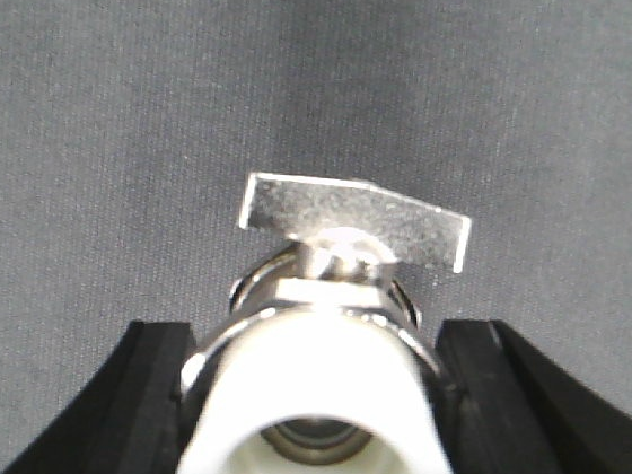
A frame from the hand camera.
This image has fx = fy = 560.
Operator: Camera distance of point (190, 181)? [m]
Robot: around 0.223 m
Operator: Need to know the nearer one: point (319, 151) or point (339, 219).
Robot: point (339, 219)
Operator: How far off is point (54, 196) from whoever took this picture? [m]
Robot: around 0.224 m
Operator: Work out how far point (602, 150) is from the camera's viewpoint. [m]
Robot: around 0.225 m
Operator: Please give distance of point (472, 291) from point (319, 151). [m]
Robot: around 0.084 m
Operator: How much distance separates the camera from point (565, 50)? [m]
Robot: around 0.220 m
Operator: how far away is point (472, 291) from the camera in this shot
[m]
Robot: around 0.229 m
